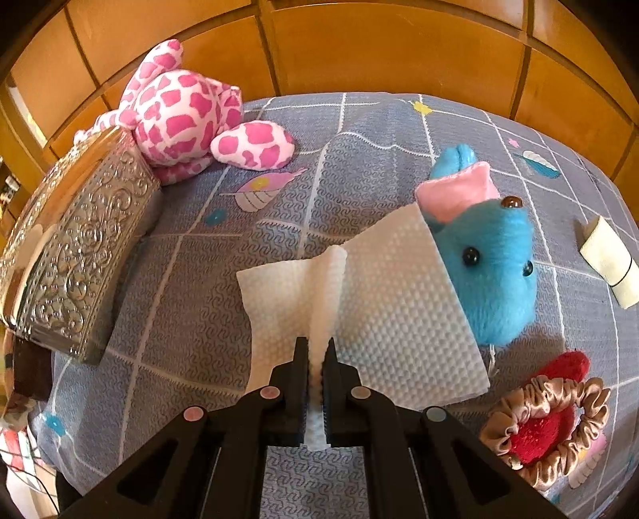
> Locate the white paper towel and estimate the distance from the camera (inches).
x=383, y=311, 4.1 in
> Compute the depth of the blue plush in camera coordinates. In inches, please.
3.2 in.
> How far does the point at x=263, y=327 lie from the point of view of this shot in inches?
5.1 in.
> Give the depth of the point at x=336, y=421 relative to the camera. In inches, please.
2.8 in.
